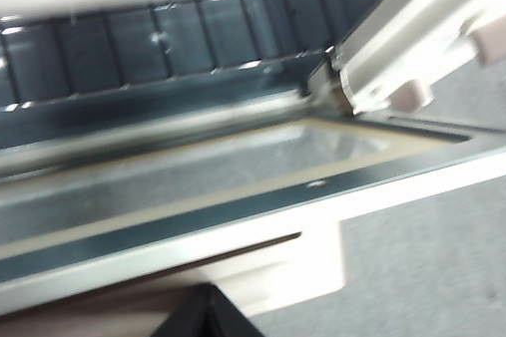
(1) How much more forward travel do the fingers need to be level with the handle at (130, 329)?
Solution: Close to 14 mm.
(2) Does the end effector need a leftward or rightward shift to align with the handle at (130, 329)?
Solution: The answer is left.
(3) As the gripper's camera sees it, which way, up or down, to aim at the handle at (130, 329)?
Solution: Down in the wrist-cam view.
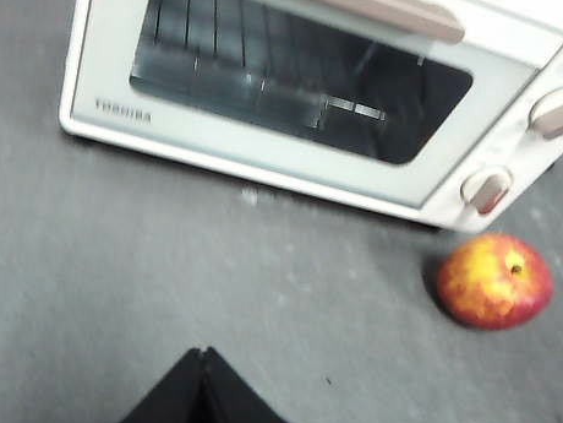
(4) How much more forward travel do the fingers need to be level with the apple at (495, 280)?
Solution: Close to 275 mm.
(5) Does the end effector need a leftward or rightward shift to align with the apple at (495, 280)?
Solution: The answer is right.
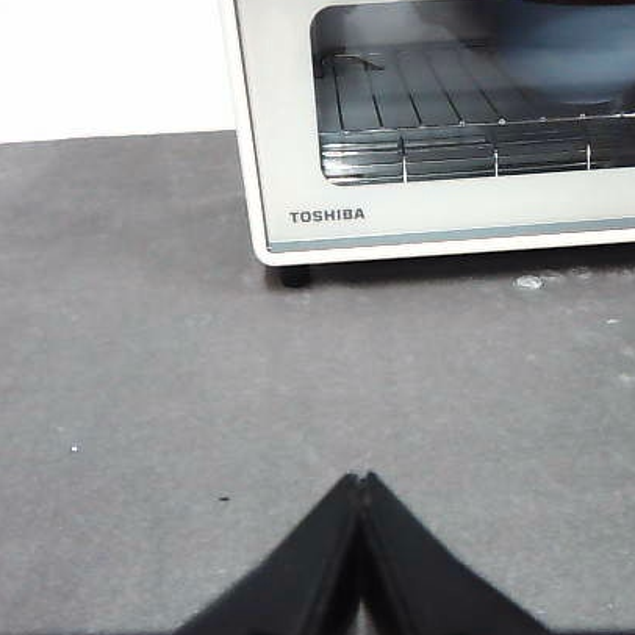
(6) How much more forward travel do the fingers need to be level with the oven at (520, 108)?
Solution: Close to 285 mm.
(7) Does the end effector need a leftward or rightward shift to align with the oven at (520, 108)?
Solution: The answer is right.
